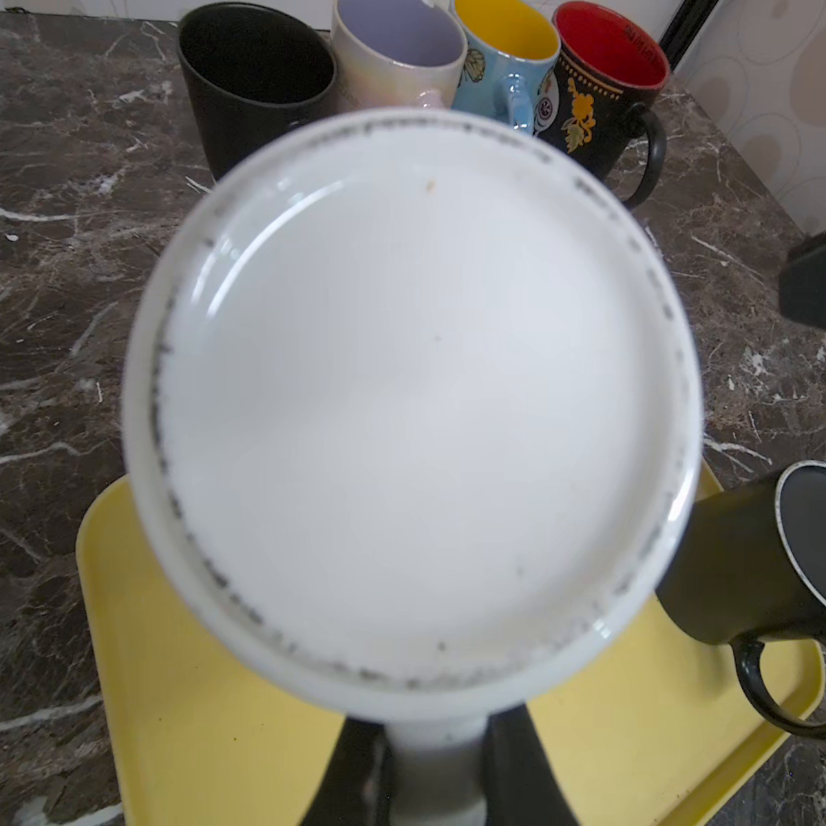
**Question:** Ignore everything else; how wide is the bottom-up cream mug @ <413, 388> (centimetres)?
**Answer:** 7.5 centimetres

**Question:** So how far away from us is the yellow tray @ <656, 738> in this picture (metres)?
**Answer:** 0.264 metres

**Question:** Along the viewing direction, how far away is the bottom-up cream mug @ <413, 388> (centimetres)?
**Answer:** 5.9 centimetres

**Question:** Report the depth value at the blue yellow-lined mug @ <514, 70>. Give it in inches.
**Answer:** 12.4 inches

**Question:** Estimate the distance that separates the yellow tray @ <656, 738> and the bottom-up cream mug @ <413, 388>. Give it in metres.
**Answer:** 0.300 metres

